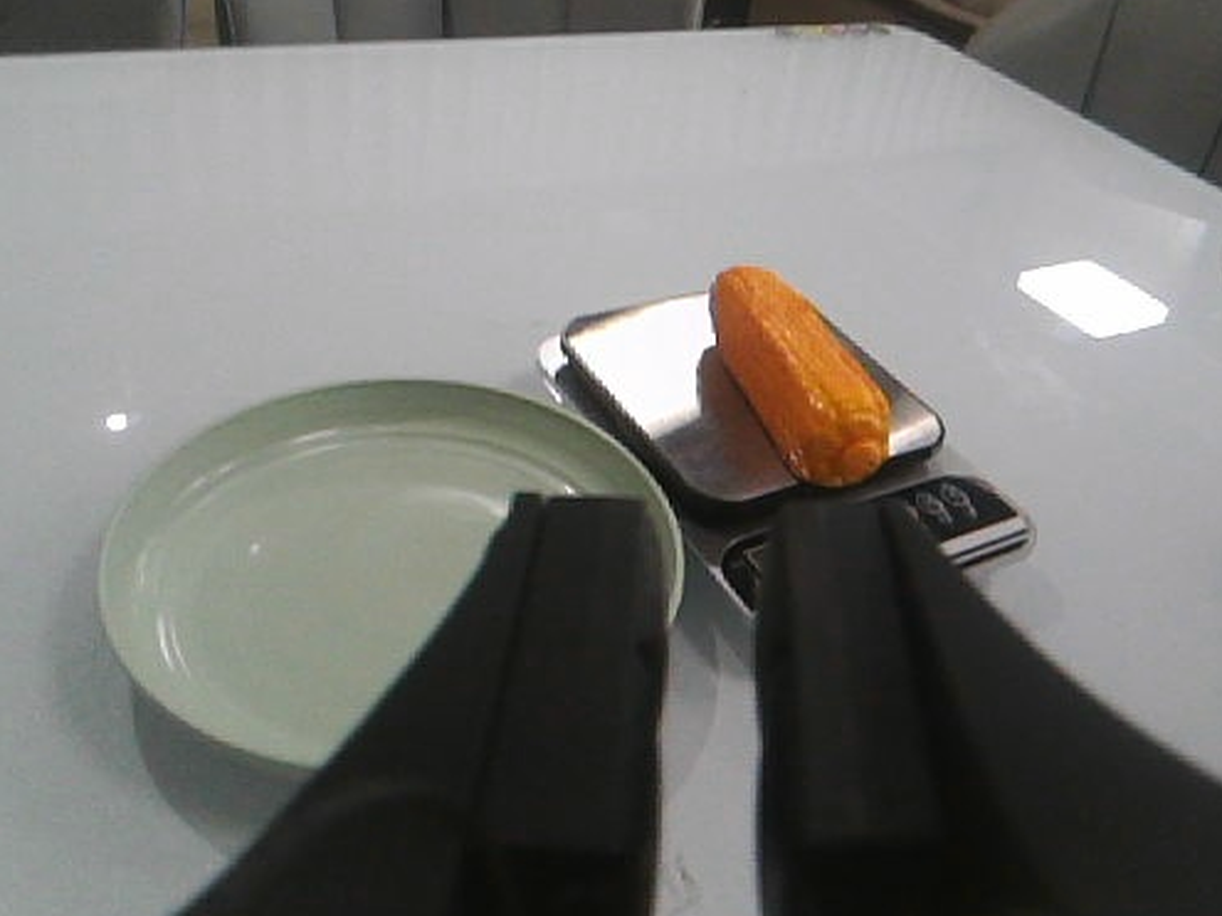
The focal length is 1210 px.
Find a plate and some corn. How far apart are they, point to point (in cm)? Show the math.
Plate: at (282, 566), depth ≈ 43.6 cm
Corn: at (818, 401), depth ≈ 47.7 cm
Difference in the image plane ≈ 20.3 cm
Depth difference = 47.7 - 43.6 = 4.1 cm
Straight-line distance = √(difference in the image plane² + depth difference²) = √(20.3² + 4.1²) = 20.7 cm
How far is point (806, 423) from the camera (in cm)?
47.5
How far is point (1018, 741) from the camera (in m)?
0.073
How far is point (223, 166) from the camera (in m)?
0.712
